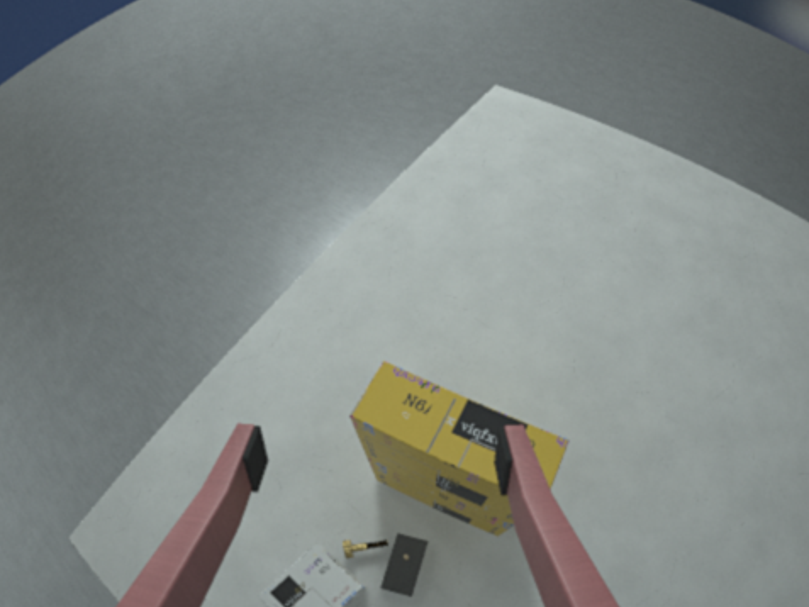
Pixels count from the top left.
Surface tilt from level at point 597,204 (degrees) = 0
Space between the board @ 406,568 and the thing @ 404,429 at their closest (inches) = 1.4
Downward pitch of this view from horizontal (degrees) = 56
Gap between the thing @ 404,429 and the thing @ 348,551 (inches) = 2.0
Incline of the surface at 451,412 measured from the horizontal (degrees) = 0
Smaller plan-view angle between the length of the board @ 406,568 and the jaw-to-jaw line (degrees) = 74
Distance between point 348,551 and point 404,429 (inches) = 8.2
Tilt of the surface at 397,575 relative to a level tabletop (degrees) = 0
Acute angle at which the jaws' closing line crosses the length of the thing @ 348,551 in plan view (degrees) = 11
